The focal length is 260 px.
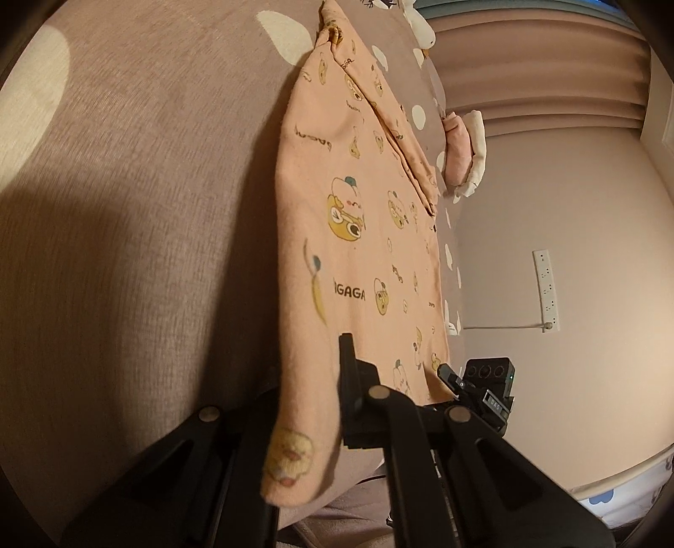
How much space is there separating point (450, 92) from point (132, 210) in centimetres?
168.5

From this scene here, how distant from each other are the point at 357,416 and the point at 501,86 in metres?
1.75

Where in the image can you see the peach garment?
(358,261)

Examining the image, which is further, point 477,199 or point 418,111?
point 477,199

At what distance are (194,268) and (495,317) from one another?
1288 millimetres

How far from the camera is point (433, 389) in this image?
10.57 inches

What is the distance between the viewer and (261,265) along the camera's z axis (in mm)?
101

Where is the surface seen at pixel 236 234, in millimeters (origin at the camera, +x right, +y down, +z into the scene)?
(-39, -16, 92)

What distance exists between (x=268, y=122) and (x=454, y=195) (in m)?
0.81

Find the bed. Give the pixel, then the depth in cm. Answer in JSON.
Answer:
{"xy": [127, 211], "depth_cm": 5.9}

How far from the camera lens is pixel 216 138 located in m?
0.09

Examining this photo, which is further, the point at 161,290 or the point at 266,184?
the point at 266,184

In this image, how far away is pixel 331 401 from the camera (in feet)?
0.27

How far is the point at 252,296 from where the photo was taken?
0.10 metres

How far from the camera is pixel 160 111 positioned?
6.5 centimetres

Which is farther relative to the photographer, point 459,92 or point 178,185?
point 459,92

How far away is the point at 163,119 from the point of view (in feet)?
0.22

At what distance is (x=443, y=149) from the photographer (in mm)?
658

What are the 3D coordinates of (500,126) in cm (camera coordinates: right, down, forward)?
(107.2, -98.8, 124.4)
